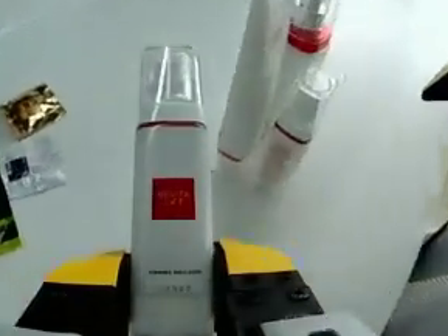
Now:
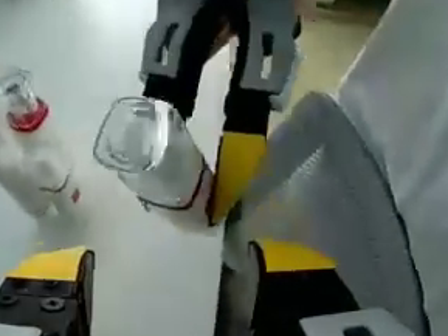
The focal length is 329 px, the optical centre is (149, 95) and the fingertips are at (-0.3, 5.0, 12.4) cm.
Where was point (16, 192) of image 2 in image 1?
[236, 111]
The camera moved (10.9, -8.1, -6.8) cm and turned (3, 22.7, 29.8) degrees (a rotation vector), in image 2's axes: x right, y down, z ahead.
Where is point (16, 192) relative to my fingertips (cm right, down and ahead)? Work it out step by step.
Same point in image 1: (236, 111)
Lens distortion: too large to triangulate
Estimated depth ≈ 29.4 cm
Right of the camera ≈ -13.1 cm
Down from the camera ≈ 9.6 cm
From the fingertips = (right, down, depth) - fingertips = (-13.1, 9.6, 29.4) - (-0.3, 5.0, 12.4) = (-12.8, 4.6, 17.0) cm
Between the fingers? no
